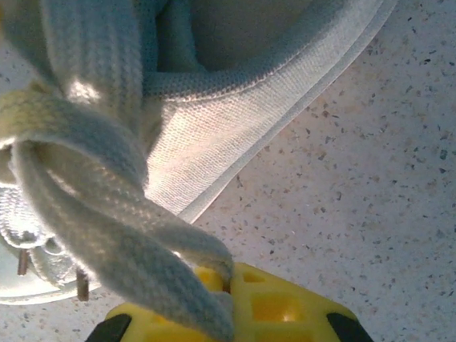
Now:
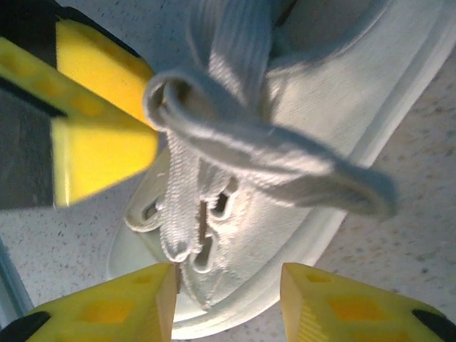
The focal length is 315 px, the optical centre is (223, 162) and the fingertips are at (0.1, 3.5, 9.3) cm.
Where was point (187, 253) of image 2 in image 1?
[35, 244]
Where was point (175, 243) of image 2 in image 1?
[21, 231]
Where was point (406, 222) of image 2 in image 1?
[270, 211]
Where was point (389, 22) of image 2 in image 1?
[311, 56]
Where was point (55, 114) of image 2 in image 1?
out of view
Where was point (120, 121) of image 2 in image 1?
out of view
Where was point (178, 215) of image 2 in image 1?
[24, 210]
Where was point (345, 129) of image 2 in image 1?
[232, 146]
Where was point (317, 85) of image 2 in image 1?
[212, 117]
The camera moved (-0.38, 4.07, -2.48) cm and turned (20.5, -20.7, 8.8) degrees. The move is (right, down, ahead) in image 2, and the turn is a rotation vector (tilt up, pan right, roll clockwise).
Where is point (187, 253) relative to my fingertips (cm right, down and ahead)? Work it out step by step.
Match in image 1: (35, 244)
Lens distortion: small
Corrected for the turn = (35, 244) rotated by (-20.5, 20.7, -8.8) degrees = (171, 383)
Shift in y = 383 - 253 = 130 px
Pixels from centre = 383 - 162 = 221 px
Depth = (focal length · move down - pixels from centre · move ahead) / shift = (315 · 4.07 - 221 · (-2.48)) / 130 = (1282.05 - (-548.08)) / 130 = 1830.13 / 130 = 14.1 cm
Right of the camera = (x - centre x) · depth / focal length = (187 - 223) · 14.1 / 315 = -1.6 cm
Down from the camera = (y - centre y) · depth / focal length = (253 - 162) · 14.1 / 315 = 4.1 cm
From the fingertips = (right, down, depth) - fingertips = (-1.6, 4.1, 14.1) - (0.1, 3.5, 9.3) = (-1.7, 0.6, 4.8) cm
Is that point where the fingertips would close? no
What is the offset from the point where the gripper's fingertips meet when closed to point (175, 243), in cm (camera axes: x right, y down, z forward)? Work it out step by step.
Match in image 1: (21, 231)
Lens distortion: small
Corrected for the turn = (21, 231) rotated by (-20.5, 20.7, -8.8) degrees = (159, 368)
Shift in y = 368 - 243 = 125 px
Pixels from centre = 368 - 162 = 206 px
Depth = (focal length · move down - pixels from centre · move ahead) / shift = (315 · 4.07 - 206 · (-2.48)) / 125 = (1282.05 - (-510.88)) / 125 = 1792.93 / 125 = 14.3 cm
Right of the camera = (x - centre x) · depth / focal length = (175 - 223) · 14.3 / 315 = -2.2 cm
Down from the camera = (y - centre y) · depth / focal length = (243 - 162) · 14.3 / 315 = 3.7 cm
From the fingertips = (right, down, depth) - fingertips = (-2.2, 3.7, 14.3) - (0.1, 3.5, 9.3) = (-2.3, 0.2, 5.0) cm
Is that point where the fingertips would close? no
